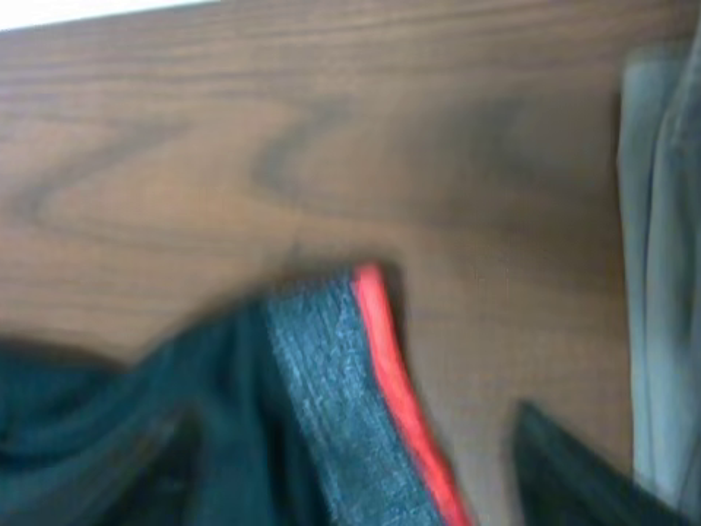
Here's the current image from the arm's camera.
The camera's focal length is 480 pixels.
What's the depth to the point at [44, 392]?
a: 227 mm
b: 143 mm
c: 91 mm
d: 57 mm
a

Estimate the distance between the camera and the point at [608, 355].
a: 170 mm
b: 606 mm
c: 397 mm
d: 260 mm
a

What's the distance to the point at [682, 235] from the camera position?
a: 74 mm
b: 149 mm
b

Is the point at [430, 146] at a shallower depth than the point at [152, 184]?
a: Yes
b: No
a

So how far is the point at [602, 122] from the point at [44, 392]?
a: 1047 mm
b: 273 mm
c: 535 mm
b

